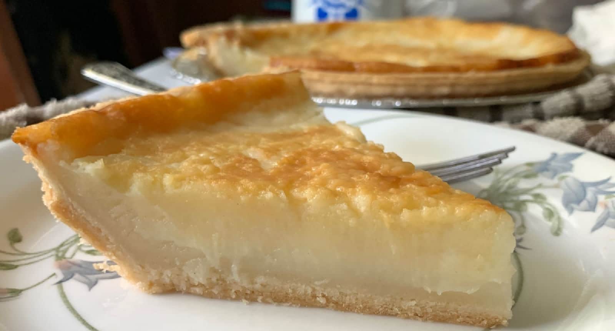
the fork tine at (x=466, y=159) → the silver fork at (x=467, y=165) length - 0.004m.
the pie crust at (x=396, y=57) longest visible dimension - 0.204m.
depth at the silver fork - 0.227m.
